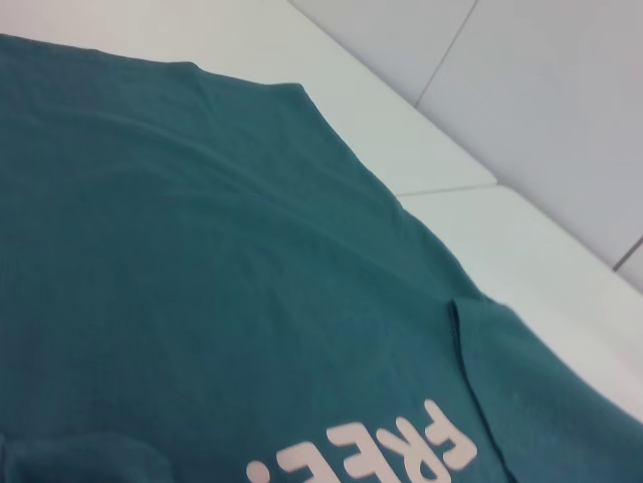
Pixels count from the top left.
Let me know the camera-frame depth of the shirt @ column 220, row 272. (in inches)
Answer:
17.0
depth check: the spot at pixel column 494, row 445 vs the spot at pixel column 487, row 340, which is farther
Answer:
spot at pixel column 487, row 340
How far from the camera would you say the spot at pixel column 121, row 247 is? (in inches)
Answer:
16.0
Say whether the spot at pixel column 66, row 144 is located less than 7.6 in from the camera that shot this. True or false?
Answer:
False
